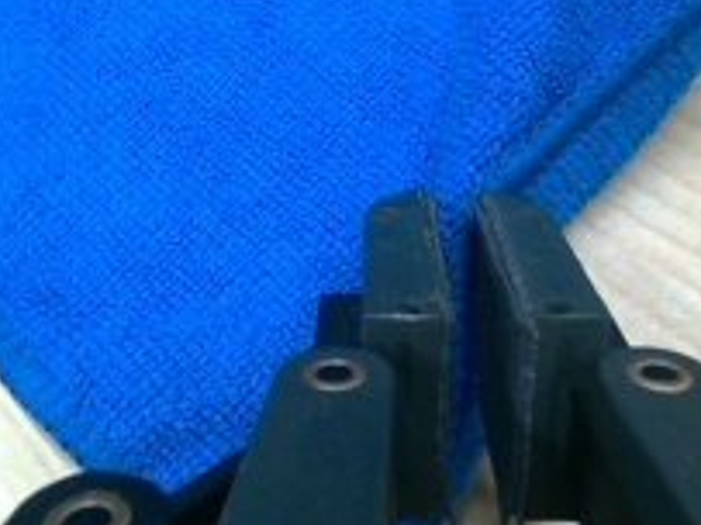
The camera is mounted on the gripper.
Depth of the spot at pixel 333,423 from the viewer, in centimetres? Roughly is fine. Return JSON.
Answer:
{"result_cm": 6}
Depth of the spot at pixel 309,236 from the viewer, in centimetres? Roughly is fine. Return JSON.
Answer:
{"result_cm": 10}
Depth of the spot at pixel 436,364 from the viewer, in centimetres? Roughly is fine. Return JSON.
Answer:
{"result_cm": 7}
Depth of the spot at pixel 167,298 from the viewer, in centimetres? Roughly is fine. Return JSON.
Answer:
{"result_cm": 10}
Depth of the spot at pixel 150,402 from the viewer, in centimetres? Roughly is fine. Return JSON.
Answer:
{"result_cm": 10}
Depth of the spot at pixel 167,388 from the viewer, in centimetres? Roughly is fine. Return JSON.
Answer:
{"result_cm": 10}
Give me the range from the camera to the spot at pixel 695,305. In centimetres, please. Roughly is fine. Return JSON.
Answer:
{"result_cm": 11}
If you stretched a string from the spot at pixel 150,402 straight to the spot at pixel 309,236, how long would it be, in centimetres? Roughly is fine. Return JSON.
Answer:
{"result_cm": 3}
